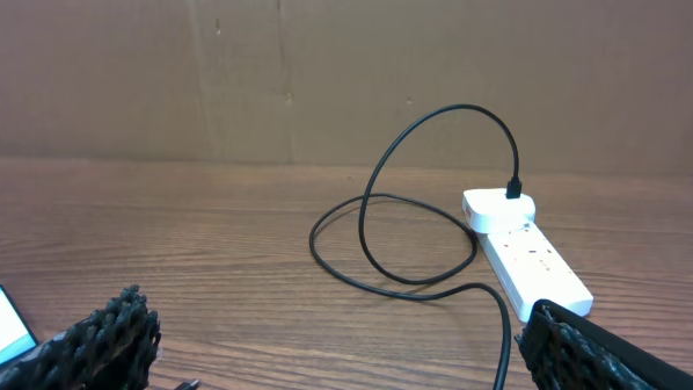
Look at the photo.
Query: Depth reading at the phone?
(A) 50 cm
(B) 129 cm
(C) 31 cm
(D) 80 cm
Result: C
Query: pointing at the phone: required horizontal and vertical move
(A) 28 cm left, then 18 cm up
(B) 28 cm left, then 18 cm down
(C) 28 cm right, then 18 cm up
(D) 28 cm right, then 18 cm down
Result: B
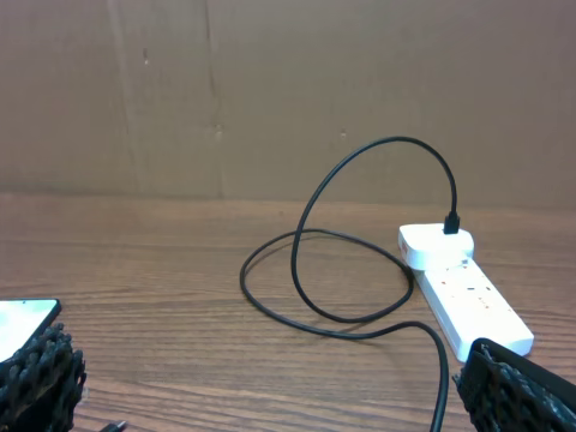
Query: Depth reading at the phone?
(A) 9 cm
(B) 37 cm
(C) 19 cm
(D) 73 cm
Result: B
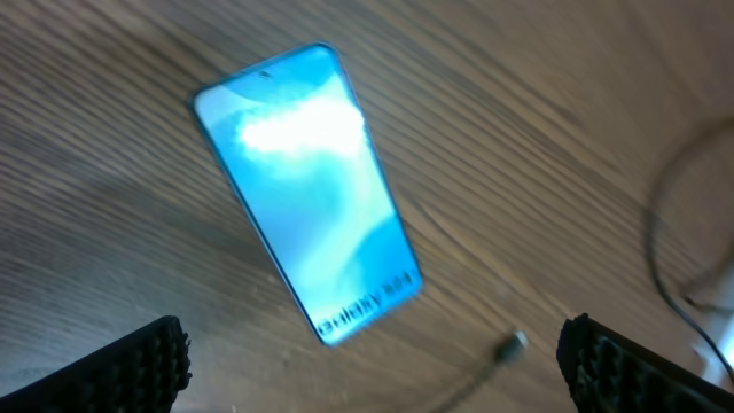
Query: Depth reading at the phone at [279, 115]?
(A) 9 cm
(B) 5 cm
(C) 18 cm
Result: C
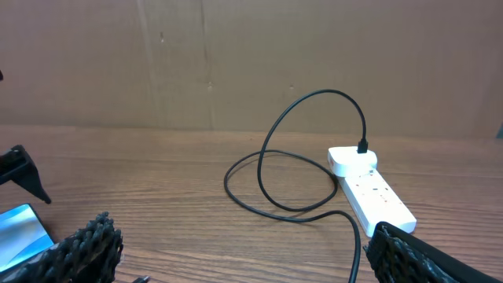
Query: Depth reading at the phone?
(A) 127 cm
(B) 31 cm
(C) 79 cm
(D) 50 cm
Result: B
